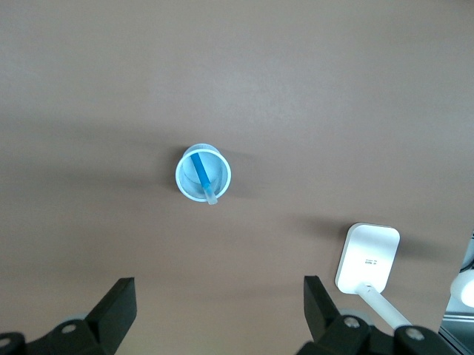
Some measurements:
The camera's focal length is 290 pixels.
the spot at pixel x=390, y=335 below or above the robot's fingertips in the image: below
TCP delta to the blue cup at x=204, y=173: left 4.6 cm, up 3.0 cm and forward 34.2 cm
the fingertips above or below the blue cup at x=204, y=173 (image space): below
